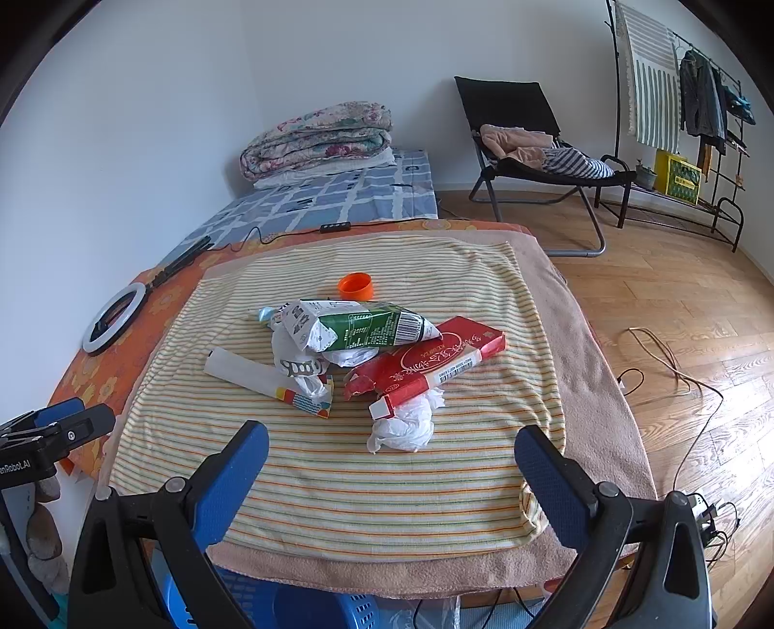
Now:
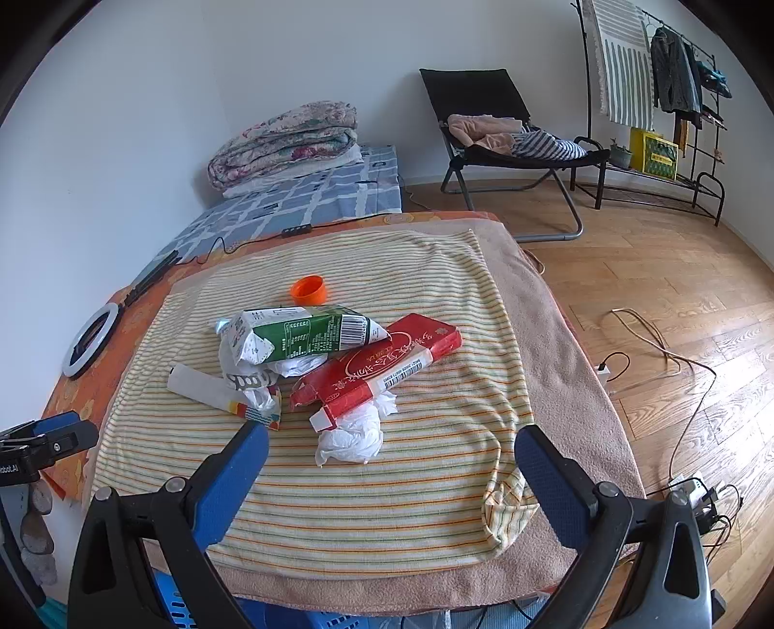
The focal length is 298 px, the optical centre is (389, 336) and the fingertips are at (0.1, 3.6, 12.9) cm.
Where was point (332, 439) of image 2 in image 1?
[388, 427]
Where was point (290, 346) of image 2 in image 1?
[351, 337]
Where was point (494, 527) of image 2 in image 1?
[530, 513]
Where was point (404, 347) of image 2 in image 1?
[456, 347]
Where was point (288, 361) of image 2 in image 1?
[345, 351]
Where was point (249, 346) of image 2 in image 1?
[315, 334]
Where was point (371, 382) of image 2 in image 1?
[428, 376]
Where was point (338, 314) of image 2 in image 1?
[396, 311]
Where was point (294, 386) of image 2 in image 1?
[346, 376]
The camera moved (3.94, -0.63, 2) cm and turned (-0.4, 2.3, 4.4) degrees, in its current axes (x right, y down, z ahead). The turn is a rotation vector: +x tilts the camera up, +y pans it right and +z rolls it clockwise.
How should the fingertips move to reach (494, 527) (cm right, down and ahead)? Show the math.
In image 1: (530, 513)
Lens distortion: too large to triangulate
Estimated depth ≈ 17.2 cm
Right of the camera ≈ 7.5 cm
Down from the camera ≈ 13.6 cm
From the fingertips = (right, down, depth) - fingertips = (7.5, 13.6, 17.2) - (0.1, 3.6, 12.9) = (7.4, 10.0, 4.3) cm
Between the fingers? no
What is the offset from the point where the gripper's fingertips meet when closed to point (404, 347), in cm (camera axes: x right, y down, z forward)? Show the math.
In image 1: (456, 347)
Lens distortion: small
Without the rotation = (456, 347) rotated by (0.4, -2.3, -4.4) degrees = (444, 340)
Disparity in x = 444 - 404 = 40 px
Pixels from centre = 444 - 389 = 55 px
Depth = (focal length * move right - pixels from centre * move ahead) / disparity = (298 * 3.94 - 55 * 2) / 40 = (1174.12 - 110) / 40 = 1064.12 / 40 = 26.6 cm
Right of the camera = (x - centre x) * depth / focal length = (404 - 389) * 26.6 / 298 = 1.3 cm
Down from the camera = (y - centre y) * depth / focal length = (347 - 336) * 26.6 / 298 = 1.0 cm
From the fingertips = (right, down, depth) - fingertips = (1.3, 1.0, 26.6) - (0.1, 3.6, 12.9) = (1.2, -2.6, 13.7) cm
Between the fingers? no
